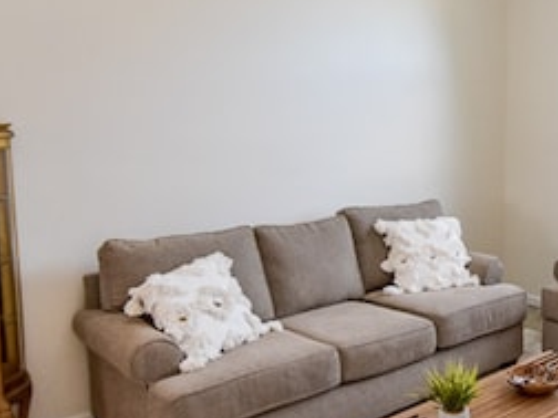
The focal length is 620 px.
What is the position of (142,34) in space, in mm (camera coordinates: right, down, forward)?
(-617, -841, 3084)

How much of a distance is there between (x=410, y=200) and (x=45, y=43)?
2387mm

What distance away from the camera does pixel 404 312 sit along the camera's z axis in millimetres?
3114

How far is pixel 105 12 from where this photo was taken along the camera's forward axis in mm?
2986

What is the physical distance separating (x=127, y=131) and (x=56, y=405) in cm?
128

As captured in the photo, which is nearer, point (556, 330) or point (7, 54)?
point (7, 54)

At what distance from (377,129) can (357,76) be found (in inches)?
14.9

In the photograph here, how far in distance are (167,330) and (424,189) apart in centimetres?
223

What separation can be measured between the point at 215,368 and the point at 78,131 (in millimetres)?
1255

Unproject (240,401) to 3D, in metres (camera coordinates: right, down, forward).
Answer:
(-0.12, 0.71, 2.45)

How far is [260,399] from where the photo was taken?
8.17 ft

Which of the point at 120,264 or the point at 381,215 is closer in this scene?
the point at 120,264

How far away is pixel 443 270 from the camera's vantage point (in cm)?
343

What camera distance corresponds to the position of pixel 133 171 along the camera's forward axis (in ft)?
10.4

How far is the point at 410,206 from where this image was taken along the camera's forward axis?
3.77 metres

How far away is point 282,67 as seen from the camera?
3.50 metres

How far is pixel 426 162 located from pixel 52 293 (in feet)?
7.94

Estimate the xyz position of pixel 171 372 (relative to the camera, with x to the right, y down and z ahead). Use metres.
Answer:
(-0.37, 0.60, 2.49)

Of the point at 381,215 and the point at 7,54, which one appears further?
the point at 381,215

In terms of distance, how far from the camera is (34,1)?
2.85 m

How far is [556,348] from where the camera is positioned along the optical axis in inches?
132
